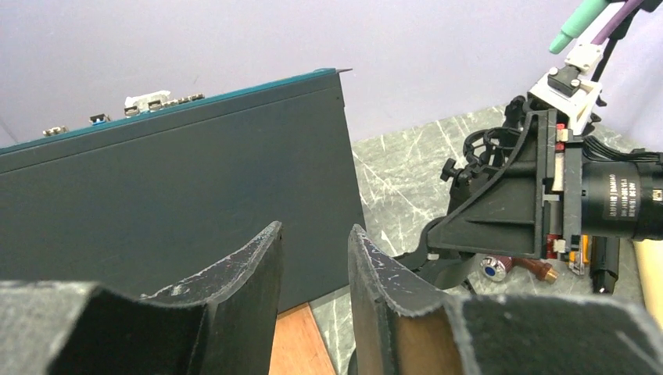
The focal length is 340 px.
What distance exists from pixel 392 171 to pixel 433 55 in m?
0.268

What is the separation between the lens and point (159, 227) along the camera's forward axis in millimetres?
364

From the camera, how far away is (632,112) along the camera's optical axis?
73.6 centimetres

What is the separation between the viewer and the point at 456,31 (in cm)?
70.5

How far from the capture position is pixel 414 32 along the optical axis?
2.229 feet

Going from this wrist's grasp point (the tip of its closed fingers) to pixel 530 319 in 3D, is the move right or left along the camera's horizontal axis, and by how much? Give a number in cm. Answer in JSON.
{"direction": "right", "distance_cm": 2.6}

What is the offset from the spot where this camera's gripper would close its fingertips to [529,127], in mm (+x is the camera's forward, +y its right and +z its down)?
(77, 140, -59)

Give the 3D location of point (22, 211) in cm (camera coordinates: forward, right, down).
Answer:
(31.2, -28.8, 2.0)

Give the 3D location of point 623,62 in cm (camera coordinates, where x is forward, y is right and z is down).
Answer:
(72.8, 63.9, -27.8)

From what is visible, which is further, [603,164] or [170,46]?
[170,46]

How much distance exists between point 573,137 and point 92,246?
439 millimetres

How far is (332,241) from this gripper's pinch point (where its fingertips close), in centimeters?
31.0

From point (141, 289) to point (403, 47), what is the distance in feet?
2.058

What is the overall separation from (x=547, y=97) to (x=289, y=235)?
1.007ft

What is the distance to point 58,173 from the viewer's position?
314 millimetres

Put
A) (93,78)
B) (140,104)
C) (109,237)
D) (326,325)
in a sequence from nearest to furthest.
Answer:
(109,237) < (140,104) < (326,325) < (93,78)

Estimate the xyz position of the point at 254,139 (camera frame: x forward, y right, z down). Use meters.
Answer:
(0.374, -0.084, -0.056)

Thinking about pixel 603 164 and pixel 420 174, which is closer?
pixel 603 164

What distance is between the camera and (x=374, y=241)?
57.0 centimetres

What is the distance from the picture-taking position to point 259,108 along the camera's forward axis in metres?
0.366

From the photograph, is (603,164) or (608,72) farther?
(608,72)

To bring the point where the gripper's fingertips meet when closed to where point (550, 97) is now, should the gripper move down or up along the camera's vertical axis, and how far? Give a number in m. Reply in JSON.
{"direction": "up", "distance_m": 0.093}

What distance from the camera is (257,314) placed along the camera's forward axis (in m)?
0.091

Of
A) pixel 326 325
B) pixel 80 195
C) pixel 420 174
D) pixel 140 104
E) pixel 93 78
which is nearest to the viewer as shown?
pixel 80 195

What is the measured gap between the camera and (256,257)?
0.329 feet

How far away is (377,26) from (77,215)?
577mm

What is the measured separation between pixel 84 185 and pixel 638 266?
0.712 m
